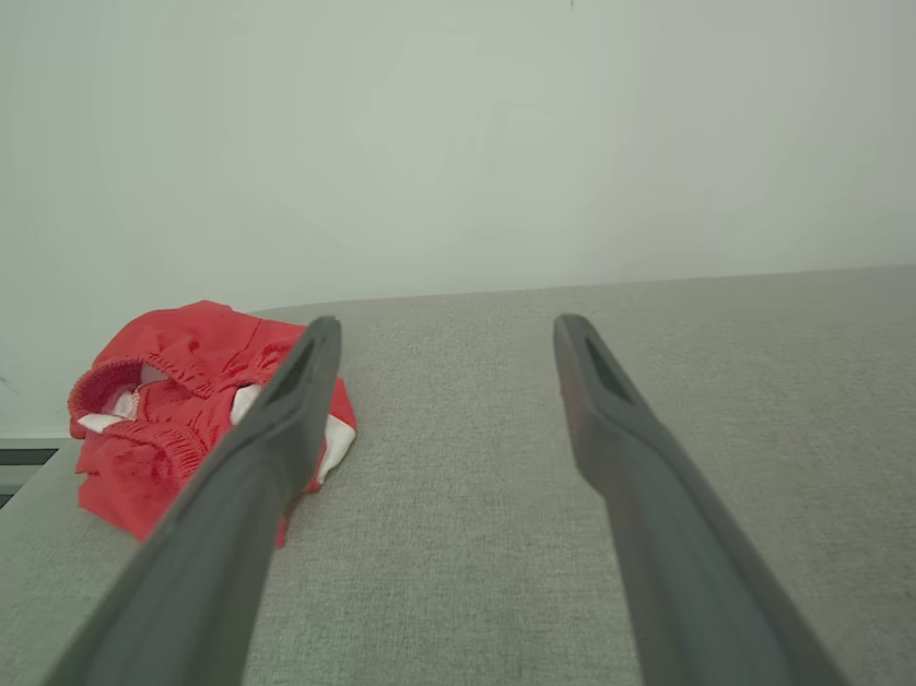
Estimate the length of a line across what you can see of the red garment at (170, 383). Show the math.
Real span: about 16.9 cm
Edge pixels: (80, 499), (229, 308)
Apparent span = sqrt((229 - 80)^2 + (499 - 308)^2) = 242 px
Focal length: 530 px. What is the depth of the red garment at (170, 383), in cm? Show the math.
Depth = focal length * real span / apparent span = 530 * 16.9 / 242 = 37.0 cm
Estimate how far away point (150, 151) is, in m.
0.635
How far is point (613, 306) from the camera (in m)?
0.437
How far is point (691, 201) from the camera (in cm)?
61.1
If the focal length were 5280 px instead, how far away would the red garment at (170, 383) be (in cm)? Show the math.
Depth = focal length * real span / apparent span = 5280 * 16.9 / 242 = 368.7 cm
